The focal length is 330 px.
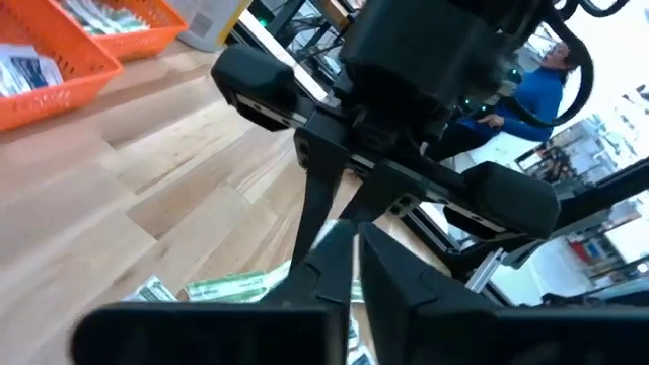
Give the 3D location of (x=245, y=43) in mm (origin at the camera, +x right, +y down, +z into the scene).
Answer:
(-147, -260, 596)

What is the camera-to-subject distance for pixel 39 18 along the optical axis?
0.984 feet

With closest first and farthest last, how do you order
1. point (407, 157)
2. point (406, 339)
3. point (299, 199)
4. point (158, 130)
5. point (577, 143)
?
1. point (406, 339)
2. point (407, 157)
3. point (158, 130)
4. point (299, 199)
5. point (577, 143)

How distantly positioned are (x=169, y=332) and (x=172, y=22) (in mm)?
484

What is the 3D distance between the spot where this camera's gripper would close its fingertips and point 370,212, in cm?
6.3

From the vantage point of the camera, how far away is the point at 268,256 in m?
0.379

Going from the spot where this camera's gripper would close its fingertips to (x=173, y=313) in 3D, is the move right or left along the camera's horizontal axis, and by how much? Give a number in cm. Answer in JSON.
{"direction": "left", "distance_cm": 2.6}

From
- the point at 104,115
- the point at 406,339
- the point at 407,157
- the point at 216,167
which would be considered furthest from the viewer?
the point at 216,167

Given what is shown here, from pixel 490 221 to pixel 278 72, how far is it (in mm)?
140

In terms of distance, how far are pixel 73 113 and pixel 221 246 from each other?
19.1cm

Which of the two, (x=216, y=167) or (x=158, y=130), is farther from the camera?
(x=216, y=167)

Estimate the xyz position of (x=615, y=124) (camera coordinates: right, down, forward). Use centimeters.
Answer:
(339.0, -72.2, 382.1)

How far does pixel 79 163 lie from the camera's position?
0.289 metres

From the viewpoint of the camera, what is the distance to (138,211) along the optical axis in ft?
0.991

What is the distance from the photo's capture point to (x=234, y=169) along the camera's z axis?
0.420 metres

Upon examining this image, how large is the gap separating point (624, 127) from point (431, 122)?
5.007 metres

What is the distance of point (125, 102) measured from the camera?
1.181ft

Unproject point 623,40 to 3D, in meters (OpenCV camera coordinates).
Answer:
(3.278, -1.610, 3.602)

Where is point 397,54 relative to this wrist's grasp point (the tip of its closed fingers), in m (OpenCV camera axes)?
(0.018, -0.071, 0.021)

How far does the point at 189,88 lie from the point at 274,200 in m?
0.193

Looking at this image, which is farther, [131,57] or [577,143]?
[577,143]

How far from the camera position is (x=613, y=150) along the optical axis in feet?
12.711

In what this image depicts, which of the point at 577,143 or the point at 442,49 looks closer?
the point at 442,49

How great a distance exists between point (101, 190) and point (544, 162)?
201.70 inches

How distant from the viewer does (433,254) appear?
681mm

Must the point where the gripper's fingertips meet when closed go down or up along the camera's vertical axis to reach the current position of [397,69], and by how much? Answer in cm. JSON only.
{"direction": "up", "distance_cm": 6.5}

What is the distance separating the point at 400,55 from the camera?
0.130m
